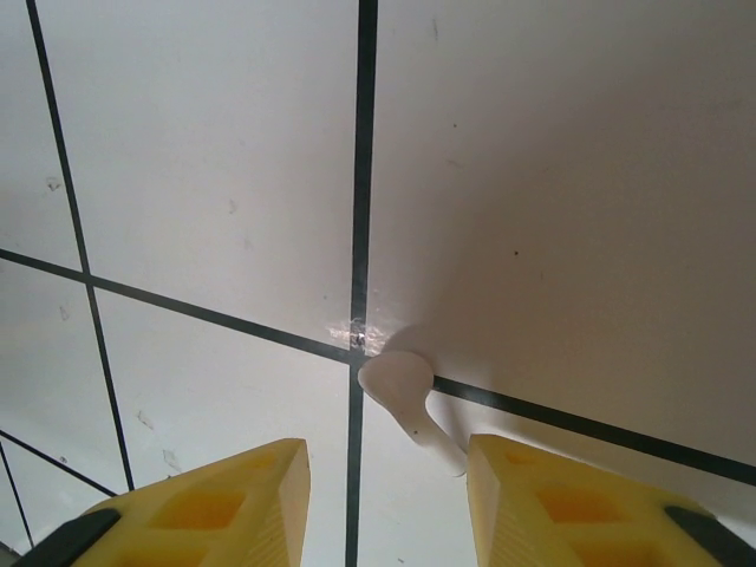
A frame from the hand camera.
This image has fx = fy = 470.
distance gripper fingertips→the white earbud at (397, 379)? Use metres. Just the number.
0.017
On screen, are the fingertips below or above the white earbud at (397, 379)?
below
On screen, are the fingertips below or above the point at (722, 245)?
below
